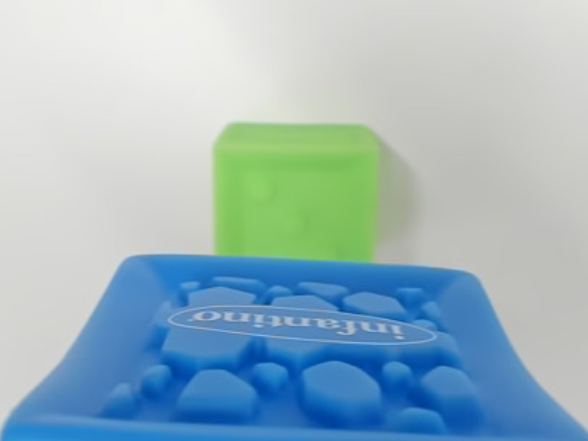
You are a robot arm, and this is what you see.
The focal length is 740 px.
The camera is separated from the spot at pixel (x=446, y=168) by 0.289 m.
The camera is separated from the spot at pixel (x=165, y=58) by 0.281 m.
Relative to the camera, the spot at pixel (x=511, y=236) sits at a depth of 0.295 m.
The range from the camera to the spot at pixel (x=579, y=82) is 0.281 m.
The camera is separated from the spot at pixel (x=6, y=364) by 0.309 m.
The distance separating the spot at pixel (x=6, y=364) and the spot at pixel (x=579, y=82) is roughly 0.256 m.
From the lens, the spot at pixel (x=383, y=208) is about 0.293 m away.
